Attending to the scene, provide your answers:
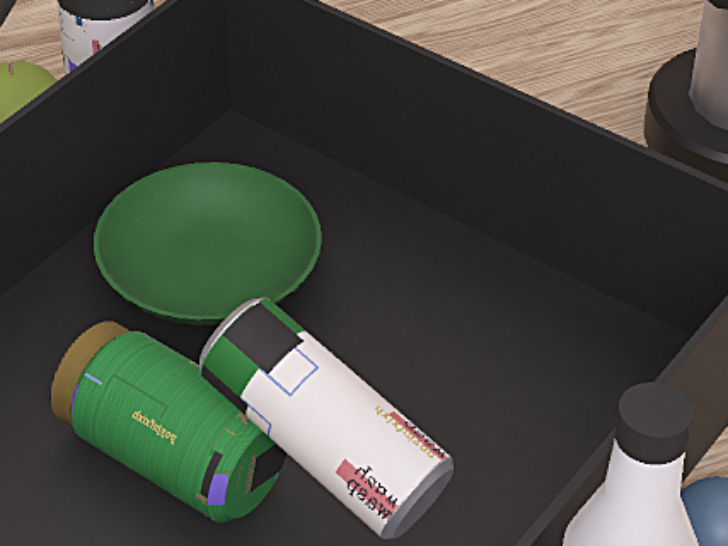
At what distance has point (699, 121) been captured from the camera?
1249 mm

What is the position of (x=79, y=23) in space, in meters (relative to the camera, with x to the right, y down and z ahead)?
(-0.174, -0.153, 1.191)

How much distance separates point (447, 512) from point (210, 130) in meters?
0.346

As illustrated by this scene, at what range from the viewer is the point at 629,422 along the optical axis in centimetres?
80.8

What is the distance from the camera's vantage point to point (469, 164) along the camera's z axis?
3.904 feet

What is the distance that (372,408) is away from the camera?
0.982 meters

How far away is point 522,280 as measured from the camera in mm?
1191

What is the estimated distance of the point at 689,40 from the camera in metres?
1.367

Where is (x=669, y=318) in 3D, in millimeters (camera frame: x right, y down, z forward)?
(178, 26, 1163)

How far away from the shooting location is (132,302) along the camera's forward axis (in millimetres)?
1133

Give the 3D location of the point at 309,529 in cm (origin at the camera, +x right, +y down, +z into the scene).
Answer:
(-2.9, 13.7, 105.3)

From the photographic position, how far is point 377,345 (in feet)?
3.774

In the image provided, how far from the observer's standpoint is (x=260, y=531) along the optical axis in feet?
3.451
